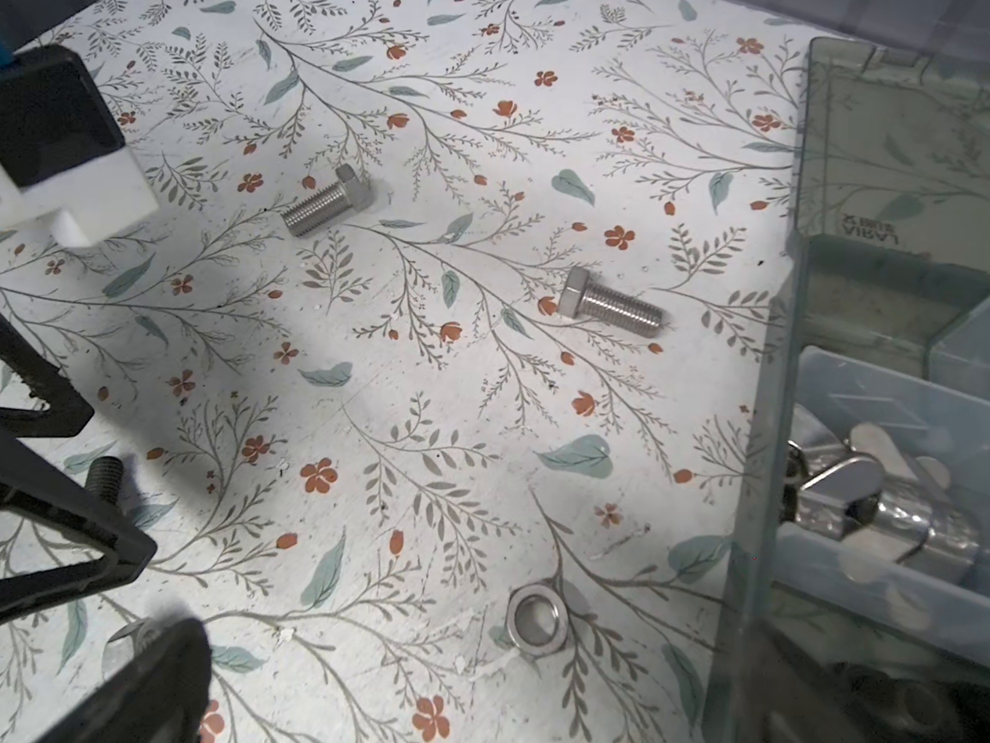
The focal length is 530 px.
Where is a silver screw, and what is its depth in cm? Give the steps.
Pixel: (587, 298)
Opposite edges: (565, 287), (656, 332)
Apparent size = sqrt((656 - 565)**2 + (332 - 287)**2) = 102 px
Real size ~ 5.0 cm
Depth = focal length * real size / apparent size = 530 * 5.0 / 102 = 26.0 cm
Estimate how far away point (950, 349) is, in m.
0.235
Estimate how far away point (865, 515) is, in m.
0.194
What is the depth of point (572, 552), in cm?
22.3
